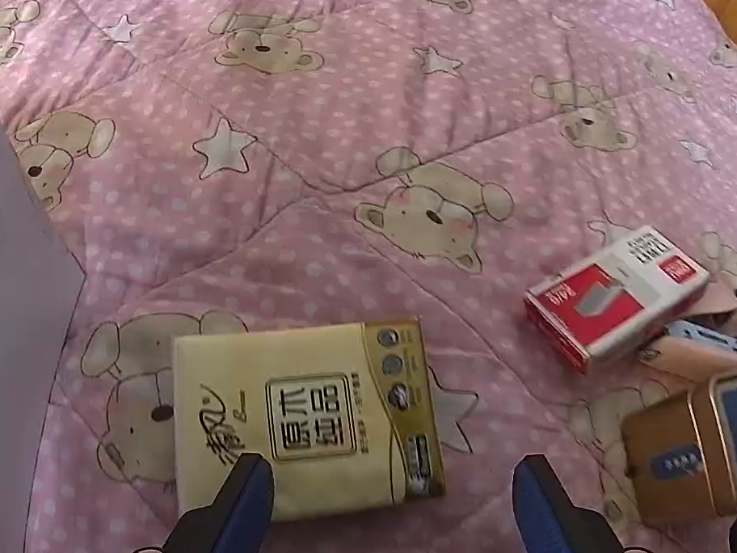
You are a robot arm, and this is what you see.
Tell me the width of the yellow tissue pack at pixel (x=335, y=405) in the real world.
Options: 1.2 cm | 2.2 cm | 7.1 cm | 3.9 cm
7.1 cm

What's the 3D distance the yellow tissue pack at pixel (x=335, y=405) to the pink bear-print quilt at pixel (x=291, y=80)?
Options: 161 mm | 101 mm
161 mm

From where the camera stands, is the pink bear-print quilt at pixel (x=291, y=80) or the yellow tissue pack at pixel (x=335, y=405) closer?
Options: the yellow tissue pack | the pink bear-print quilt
the yellow tissue pack

